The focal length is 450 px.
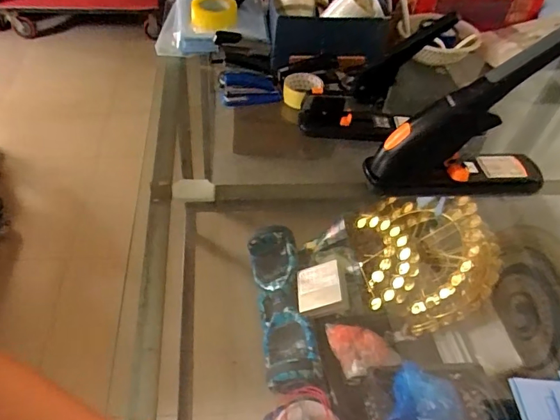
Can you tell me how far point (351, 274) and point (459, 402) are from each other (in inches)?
22.08

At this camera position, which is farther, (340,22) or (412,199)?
(412,199)

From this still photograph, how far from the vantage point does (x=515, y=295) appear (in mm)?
2003

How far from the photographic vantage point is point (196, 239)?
190.2 centimetres

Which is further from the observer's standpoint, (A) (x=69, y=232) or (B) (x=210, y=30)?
(A) (x=69, y=232)

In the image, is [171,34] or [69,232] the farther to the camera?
[69,232]

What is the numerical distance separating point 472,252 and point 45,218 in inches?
79.74

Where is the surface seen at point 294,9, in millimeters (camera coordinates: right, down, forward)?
(32, -503, 1130)

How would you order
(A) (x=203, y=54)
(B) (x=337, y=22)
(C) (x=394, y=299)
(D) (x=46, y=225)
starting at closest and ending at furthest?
1. (B) (x=337, y=22)
2. (A) (x=203, y=54)
3. (C) (x=394, y=299)
4. (D) (x=46, y=225)

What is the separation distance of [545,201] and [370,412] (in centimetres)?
111.1

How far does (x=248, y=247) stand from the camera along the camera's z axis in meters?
1.83

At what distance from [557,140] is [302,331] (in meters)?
1.21

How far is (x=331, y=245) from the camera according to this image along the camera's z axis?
173.3 centimetres

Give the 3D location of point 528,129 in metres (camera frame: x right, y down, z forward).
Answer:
(0.830, -0.272, 1.603)

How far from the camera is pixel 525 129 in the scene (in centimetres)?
160.6

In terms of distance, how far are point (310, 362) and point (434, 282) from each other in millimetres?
502

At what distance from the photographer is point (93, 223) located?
7.667 feet

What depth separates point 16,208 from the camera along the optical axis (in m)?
2.23

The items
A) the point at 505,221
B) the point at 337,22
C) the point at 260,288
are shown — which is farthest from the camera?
the point at 505,221

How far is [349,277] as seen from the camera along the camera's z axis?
5.328 ft

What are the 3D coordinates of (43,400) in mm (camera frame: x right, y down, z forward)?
(-211, 170, 376)

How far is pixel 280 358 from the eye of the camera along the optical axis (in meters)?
1.45

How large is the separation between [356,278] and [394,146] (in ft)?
2.81
